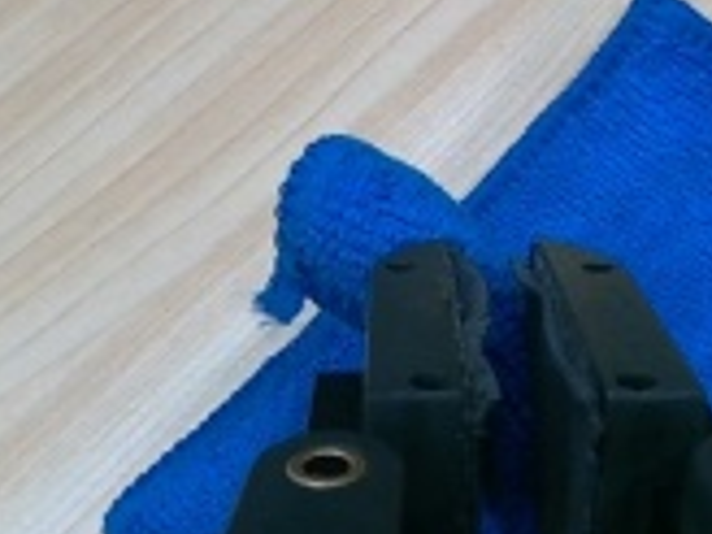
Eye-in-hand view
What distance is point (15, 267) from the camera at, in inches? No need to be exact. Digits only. 8
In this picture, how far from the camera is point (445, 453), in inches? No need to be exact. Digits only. 3
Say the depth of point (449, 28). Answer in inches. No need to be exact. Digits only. 9
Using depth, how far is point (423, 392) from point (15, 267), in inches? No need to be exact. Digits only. 6
